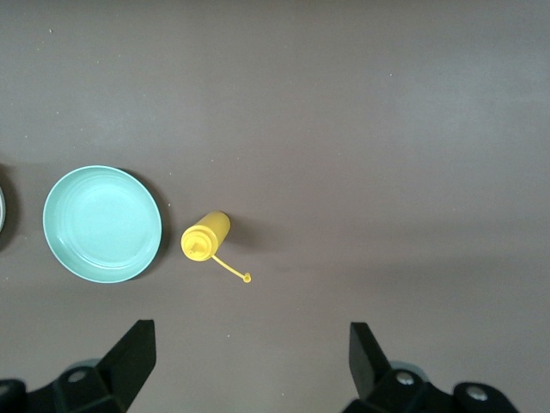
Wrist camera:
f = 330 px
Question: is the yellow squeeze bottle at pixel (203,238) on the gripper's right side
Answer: no

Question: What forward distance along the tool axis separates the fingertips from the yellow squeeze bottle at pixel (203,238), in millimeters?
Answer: approximately 256 millimeters

